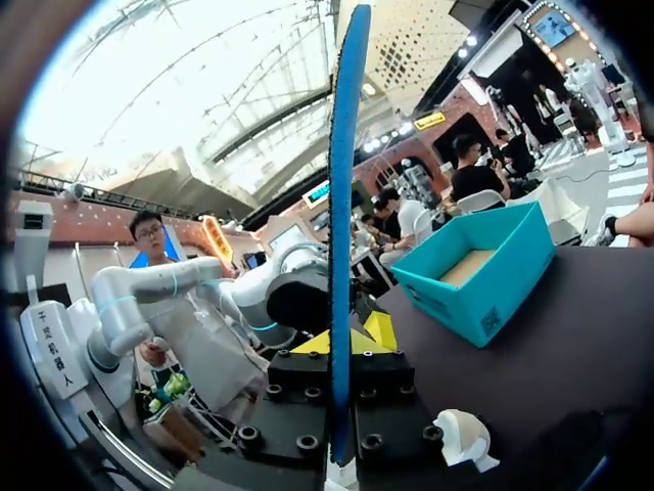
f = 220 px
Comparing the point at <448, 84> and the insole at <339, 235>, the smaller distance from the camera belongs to the insole at <339, 235>.
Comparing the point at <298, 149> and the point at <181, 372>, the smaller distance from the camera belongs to the point at <181, 372>.
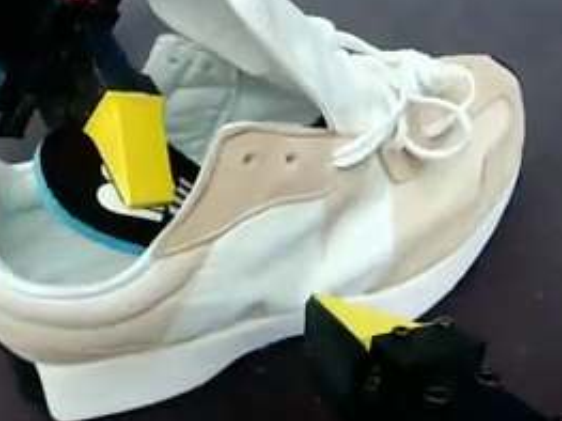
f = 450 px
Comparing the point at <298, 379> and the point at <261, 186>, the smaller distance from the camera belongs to the point at <261, 186>.
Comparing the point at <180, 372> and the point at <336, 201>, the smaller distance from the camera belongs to the point at <336, 201>.
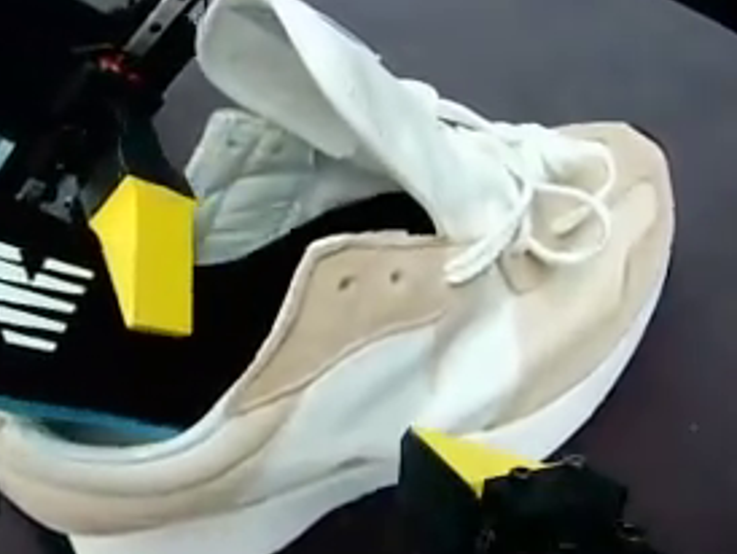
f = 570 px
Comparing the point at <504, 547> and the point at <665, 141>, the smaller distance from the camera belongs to the point at <504, 547>.
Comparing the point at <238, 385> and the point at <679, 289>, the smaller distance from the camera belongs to the point at <238, 385>.
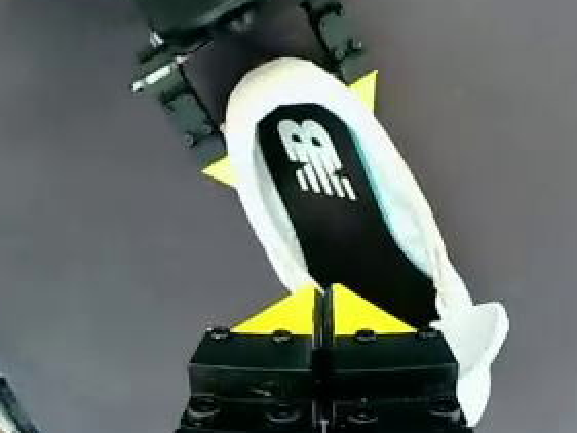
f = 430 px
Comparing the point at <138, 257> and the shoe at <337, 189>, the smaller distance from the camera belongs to the shoe at <337, 189>.
